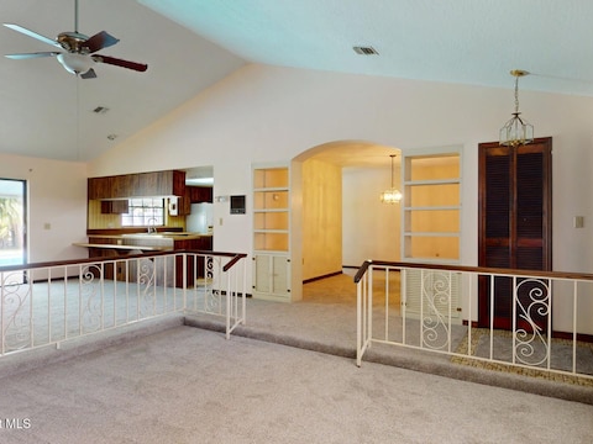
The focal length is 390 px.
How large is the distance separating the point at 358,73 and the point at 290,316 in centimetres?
339

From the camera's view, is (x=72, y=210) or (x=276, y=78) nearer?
(x=276, y=78)

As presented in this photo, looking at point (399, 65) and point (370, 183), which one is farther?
point (370, 183)

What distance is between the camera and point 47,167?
814 cm

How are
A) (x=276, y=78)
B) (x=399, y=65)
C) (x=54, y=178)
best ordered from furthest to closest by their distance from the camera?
1. (x=54, y=178)
2. (x=276, y=78)
3. (x=399, y=65)

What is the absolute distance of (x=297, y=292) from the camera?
6140mm

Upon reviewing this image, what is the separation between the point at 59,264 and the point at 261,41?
3.42 meters

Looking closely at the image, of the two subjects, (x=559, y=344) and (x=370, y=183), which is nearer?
(x=559, y=344)

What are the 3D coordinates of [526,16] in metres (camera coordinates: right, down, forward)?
(1.45, -1.30, 2.52)

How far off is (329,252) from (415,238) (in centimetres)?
207

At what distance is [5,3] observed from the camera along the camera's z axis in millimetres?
4048

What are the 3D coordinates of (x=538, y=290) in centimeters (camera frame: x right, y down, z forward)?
(256, 73, 425)

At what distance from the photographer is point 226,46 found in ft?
18.3

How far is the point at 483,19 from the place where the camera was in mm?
2697

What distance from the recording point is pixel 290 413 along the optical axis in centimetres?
285

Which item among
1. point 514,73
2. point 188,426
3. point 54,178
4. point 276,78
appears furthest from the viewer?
point 54,178

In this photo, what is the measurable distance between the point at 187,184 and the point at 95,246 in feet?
7.68

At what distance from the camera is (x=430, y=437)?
8.43 feet

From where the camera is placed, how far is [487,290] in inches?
184

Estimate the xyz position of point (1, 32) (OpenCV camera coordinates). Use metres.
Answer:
(-3.44, -2.21, 4.47)

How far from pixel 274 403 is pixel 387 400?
34.5 inches

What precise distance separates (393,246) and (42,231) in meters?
7.80

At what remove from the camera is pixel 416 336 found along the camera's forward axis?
4432 millimetres
